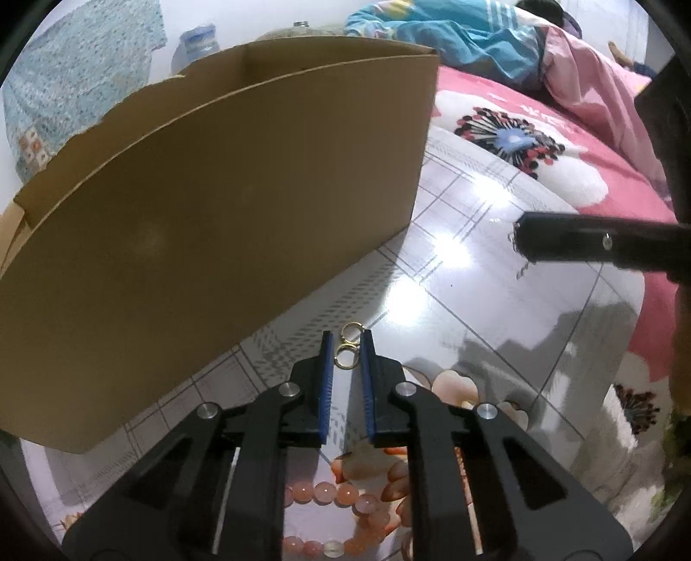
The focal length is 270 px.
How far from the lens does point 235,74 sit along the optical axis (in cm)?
18.6

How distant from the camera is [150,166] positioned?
0.149 ft

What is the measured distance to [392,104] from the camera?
0.085 meters

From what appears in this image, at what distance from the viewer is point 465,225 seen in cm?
16.1

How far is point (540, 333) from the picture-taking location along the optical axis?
0.119 m

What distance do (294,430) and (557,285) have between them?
170 millimetres

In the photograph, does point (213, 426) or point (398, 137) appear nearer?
point (213, 426)

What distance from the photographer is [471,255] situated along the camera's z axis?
14.8cm

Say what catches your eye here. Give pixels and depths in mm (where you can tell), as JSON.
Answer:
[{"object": "cardboard box", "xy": [216, 215], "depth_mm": 71}, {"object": "glossy bench", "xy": [497, 301], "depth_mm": 131}, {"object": "pink bead bracelet", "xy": [341, 496]}, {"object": "thin silver chain", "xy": [520, 273]}]

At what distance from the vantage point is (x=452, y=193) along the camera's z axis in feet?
0.582

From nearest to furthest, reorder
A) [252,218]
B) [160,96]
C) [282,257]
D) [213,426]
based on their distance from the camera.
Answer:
1. [213,426]
2. [252,218]
3. [282,257]
4. [160,96]

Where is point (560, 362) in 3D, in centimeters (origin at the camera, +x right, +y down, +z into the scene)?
(12.1, 4.8, 10.9)

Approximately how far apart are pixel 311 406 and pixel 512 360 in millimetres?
105

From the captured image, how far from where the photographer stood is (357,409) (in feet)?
0.351

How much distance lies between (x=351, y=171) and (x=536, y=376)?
0.448 feet

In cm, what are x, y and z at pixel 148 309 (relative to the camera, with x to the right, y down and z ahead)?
(-6.8, 1.1, 7.3)

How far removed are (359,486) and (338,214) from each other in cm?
11.8

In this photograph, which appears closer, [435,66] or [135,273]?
[135,273]
